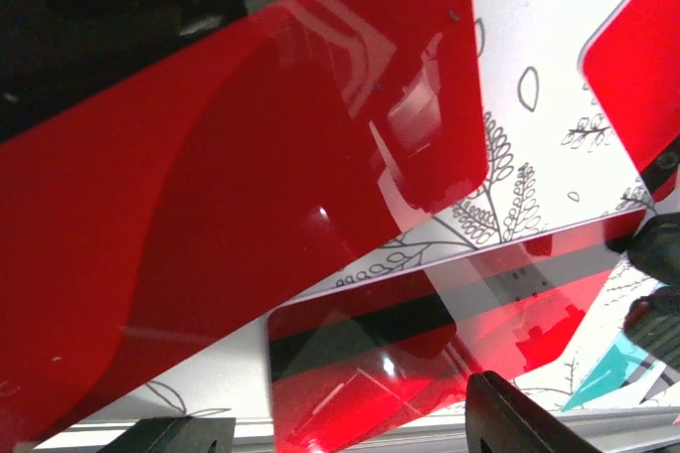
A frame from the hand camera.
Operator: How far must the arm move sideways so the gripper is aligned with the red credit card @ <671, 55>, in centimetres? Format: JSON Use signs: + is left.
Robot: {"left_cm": -4.9}
